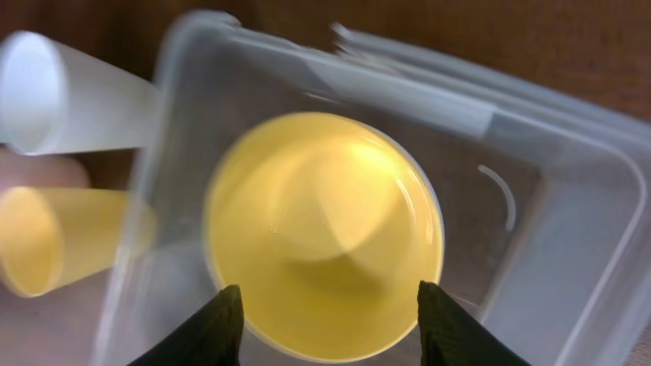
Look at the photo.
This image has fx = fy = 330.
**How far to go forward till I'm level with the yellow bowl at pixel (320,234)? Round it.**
About 0.10 m along the axis.

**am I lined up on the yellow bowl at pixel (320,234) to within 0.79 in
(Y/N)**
N

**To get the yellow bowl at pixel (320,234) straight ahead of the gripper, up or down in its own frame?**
You'd move down.

